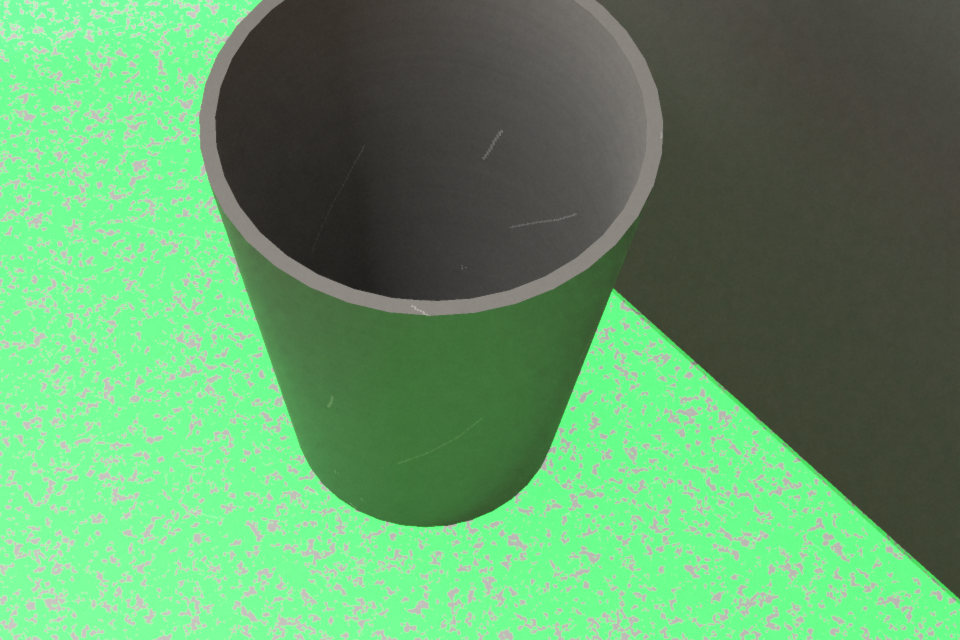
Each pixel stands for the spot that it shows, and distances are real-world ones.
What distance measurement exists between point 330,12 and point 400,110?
1.41 inches

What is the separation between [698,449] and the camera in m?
0.49

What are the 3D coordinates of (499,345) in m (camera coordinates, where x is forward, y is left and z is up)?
(0.389, -0.004, -0.005)

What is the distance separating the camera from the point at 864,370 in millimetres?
654

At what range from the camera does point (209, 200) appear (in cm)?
51.8

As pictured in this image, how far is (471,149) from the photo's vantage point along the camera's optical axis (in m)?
0.46

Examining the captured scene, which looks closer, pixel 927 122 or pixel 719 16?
pixel 927 122

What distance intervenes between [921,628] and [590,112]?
138mm

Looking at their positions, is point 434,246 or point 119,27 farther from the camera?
point 119,27

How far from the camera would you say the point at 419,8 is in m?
0.43

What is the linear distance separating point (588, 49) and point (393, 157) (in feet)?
0.20

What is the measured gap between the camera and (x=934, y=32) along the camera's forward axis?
1.744 feet

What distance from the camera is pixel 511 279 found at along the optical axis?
0.48 meters

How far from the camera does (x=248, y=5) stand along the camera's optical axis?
551 millimetres

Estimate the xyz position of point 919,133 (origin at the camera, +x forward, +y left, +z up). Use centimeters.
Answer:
(56.1, -11.7, 5.0)

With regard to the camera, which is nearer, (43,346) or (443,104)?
(443,104)

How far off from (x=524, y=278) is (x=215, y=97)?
0.352 feet

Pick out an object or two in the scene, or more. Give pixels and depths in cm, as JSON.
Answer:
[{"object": "cup", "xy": [429, 209], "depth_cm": 47.5}]
